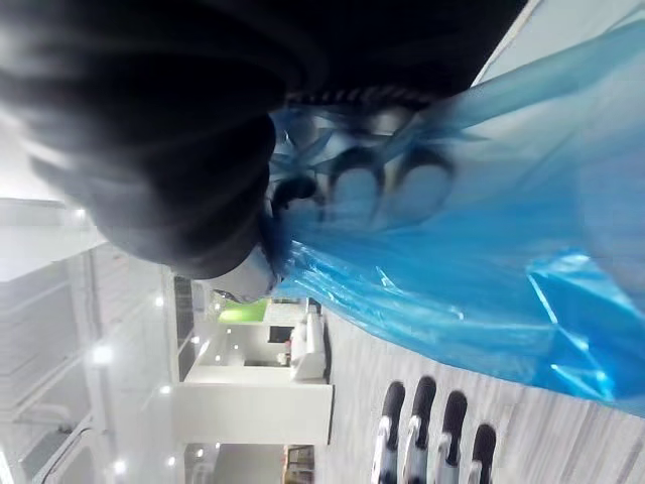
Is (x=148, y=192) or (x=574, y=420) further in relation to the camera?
(x=574, y=420)

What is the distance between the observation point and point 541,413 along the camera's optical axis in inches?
34.33

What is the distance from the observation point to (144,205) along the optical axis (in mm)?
129

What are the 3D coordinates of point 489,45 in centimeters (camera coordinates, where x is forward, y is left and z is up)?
(18.3, -10.5, 12.4)

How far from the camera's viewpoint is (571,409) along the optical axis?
2.562ft

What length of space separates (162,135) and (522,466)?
1.265 metres

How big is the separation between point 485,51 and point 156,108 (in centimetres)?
19.2

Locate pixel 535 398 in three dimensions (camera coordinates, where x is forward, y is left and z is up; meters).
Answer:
(0.896, -0.654, -0.429)

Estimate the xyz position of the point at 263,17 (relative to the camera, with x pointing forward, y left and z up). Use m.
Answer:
(0.117, 0.019, 0.090)

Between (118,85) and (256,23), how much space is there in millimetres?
57

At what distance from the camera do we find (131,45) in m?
0.087

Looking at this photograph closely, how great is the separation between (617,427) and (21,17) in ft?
3.557

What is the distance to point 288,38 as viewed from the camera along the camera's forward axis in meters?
0.128

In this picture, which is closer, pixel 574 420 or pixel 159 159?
pixel 159 159

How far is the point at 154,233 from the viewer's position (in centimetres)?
14.2

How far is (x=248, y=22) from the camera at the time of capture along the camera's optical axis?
11.2 cm

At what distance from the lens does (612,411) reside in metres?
0.684

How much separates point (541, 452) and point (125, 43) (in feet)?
3.987

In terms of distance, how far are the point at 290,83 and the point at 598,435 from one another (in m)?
1.027

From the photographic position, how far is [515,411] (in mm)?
966
